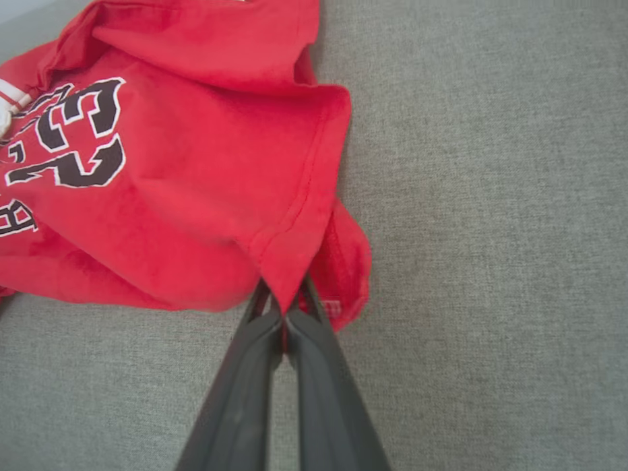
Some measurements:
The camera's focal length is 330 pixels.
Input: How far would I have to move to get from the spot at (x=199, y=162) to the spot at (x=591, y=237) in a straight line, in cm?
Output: 18.4 centimeters
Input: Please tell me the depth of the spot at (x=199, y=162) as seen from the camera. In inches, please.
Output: 6.8 inches
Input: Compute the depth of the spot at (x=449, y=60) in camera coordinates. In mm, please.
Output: 176 millimeters
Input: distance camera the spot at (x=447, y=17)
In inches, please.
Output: 7.3 inches
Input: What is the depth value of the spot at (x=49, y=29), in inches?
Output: 11.4 inches
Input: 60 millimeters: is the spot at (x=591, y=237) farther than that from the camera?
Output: Yep
